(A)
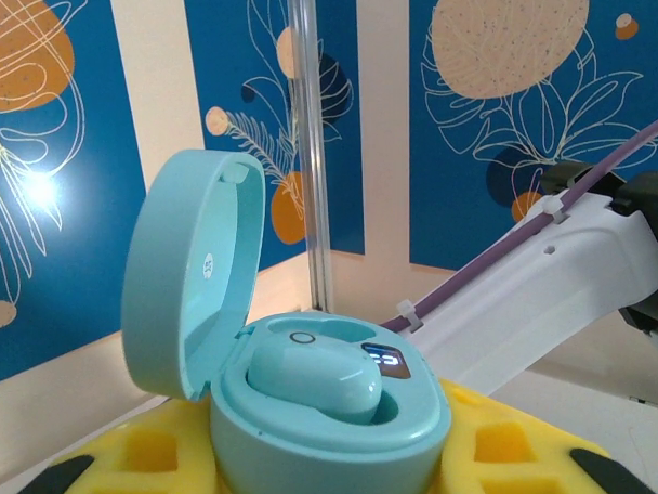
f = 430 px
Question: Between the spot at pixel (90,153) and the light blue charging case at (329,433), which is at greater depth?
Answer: spot at pixel (90,153)

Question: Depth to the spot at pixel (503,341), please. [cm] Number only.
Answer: 21.5

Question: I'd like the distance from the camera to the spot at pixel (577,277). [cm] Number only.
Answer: 21.0

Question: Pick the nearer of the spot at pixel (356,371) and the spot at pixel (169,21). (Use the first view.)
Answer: spot at pixel (356,371)

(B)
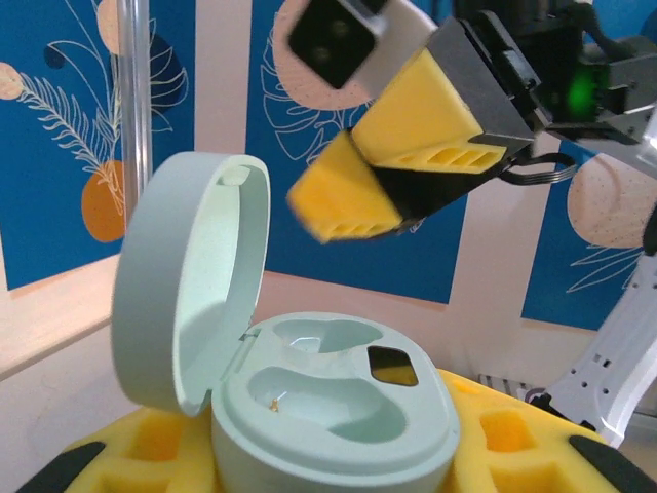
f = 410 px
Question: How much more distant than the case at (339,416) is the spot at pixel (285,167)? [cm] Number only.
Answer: 68.3

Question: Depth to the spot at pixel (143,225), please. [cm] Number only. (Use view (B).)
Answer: 7.0

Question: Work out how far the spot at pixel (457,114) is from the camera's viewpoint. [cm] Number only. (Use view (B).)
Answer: 12.9

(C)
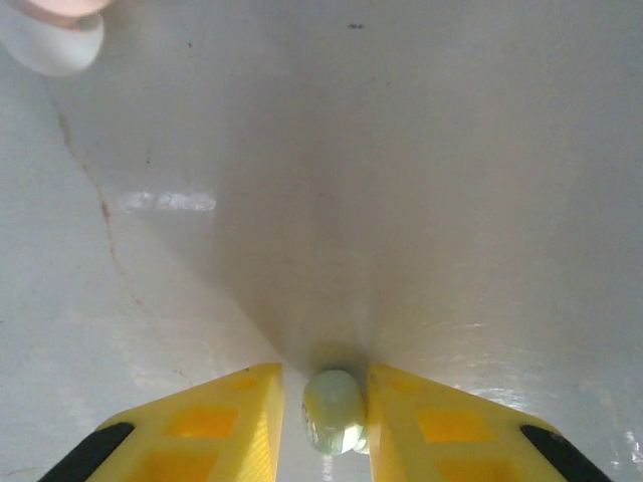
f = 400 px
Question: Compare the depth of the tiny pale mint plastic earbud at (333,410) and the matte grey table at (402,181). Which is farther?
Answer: tiny pale mint plastic earbud

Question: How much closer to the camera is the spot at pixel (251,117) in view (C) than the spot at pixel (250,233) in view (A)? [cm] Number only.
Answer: 3.7

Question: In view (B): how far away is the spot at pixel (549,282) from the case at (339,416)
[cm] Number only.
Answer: 70.8

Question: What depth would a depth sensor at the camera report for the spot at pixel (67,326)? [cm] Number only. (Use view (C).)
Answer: 9.3

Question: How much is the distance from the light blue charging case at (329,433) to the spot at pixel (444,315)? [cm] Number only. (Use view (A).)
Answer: 18.3

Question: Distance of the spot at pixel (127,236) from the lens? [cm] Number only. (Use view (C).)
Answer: 7.7

